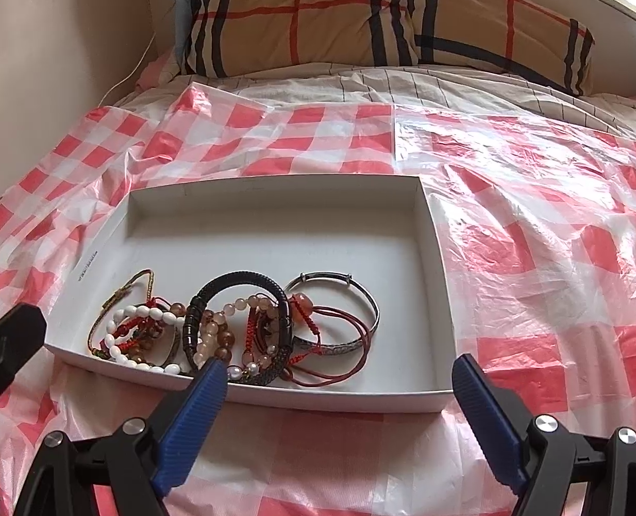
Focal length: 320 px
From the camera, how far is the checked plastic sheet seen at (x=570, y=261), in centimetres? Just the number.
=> 18.7
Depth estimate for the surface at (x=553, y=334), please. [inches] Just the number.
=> 6.3
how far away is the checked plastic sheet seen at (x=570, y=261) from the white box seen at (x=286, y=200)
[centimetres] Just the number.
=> 24.5
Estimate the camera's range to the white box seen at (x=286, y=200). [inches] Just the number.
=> 11.1
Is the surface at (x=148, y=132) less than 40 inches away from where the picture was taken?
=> Yes
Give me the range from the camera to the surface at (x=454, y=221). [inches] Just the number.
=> 10.0
